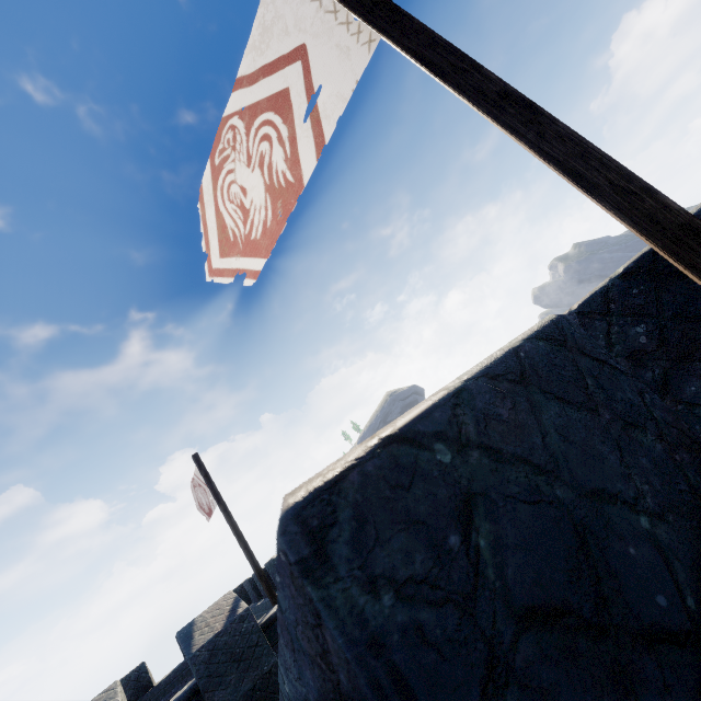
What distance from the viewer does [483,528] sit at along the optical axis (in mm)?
672

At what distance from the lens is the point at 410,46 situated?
2225 millimetres

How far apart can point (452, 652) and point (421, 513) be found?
20 cm

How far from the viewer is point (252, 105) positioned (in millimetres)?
3293

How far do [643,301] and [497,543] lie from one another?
230 cm

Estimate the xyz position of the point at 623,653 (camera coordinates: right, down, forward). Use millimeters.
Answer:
(488, 541, 626)

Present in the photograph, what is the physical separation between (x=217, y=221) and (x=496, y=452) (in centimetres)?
399

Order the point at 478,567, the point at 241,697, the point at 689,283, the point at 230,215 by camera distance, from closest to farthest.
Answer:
the point at 478,567 < the point at 689,283 < the point at 230,215 < the point at 241,697

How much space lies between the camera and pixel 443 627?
21.4 inches

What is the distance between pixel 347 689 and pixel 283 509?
291mm

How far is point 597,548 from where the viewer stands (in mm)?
745

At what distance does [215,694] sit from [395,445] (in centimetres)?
924

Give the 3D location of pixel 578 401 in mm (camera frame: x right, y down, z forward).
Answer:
(681, 152, 1046)

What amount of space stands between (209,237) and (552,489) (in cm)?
421

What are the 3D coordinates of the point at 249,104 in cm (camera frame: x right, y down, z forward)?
(-96, -233, 332)

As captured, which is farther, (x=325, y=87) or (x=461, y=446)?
(x=325, y=87)

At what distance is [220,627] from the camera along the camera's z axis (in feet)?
24.5

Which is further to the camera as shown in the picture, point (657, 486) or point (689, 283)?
point (689, 283)

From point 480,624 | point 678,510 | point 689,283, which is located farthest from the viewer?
point 689,283

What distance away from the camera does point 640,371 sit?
2.13m

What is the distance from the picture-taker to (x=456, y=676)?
510mm

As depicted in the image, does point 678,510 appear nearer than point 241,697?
Yes

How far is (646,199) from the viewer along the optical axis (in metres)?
1.67
